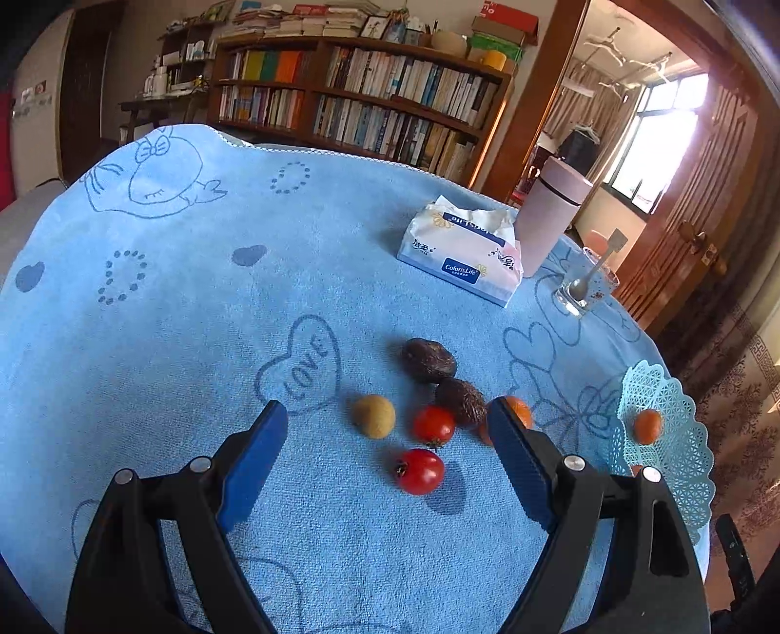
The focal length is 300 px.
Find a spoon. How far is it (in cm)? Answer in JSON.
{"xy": [578, 289], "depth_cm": 33.9}
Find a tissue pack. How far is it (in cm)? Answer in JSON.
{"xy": [477, 258], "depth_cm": 27.7}
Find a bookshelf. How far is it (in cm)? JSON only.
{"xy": [326, 93], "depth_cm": 105.0}
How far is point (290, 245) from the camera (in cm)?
27.0
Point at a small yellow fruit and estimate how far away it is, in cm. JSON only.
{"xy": [372, 412], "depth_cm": 16.9}
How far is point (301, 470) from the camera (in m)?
0.151
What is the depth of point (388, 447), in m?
0.176
